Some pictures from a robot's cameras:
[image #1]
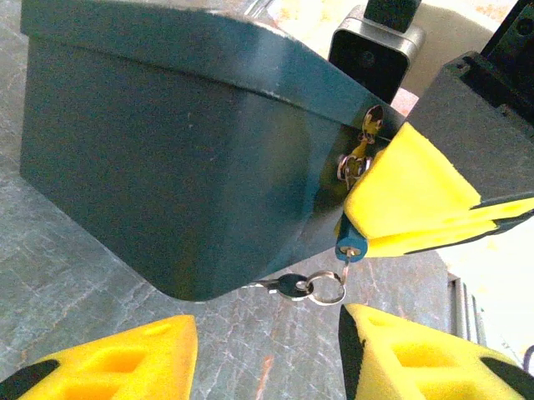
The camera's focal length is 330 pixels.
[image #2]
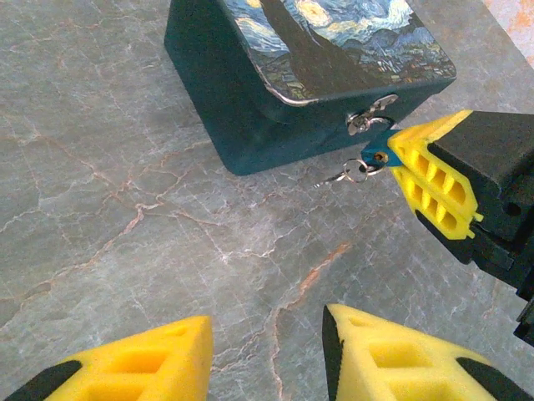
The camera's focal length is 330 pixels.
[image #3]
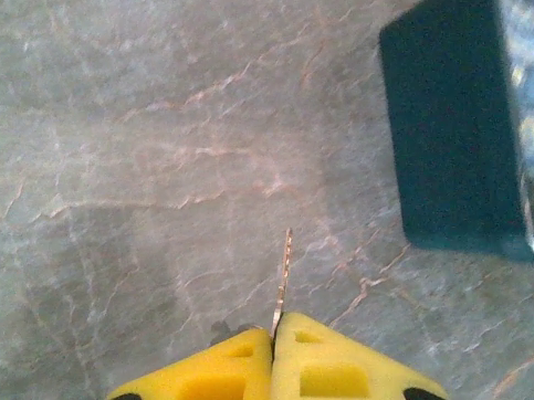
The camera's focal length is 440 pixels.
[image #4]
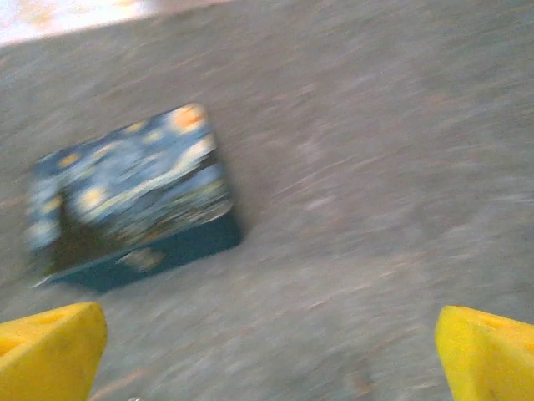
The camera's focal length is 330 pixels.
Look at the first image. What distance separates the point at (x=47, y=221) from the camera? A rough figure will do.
Approx. 152 millimetres.
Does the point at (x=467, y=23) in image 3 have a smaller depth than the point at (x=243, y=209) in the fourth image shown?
Yep.
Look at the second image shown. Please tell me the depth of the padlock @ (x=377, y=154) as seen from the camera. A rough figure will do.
Approx. 183 millimetres.
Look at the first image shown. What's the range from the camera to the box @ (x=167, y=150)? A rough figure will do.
Approx. 83 millimetres.
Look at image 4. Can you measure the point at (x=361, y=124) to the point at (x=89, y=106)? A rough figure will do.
Approx. 364 millimetres.
